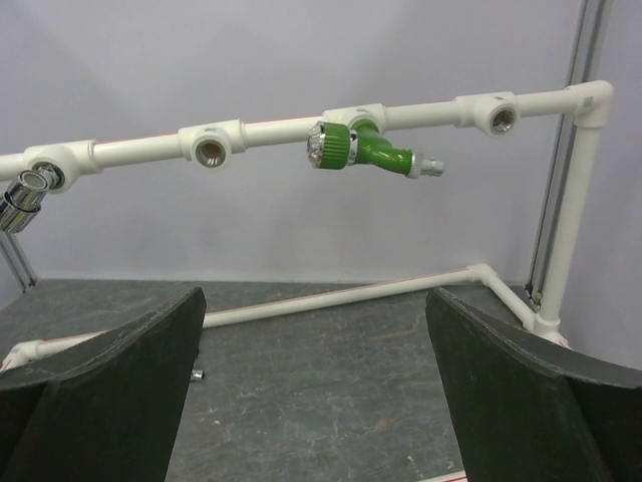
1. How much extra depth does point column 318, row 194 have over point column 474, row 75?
14.1 centimeters
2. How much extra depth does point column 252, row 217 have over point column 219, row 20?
17.0 centimeters
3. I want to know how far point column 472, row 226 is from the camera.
76.3 centimeters
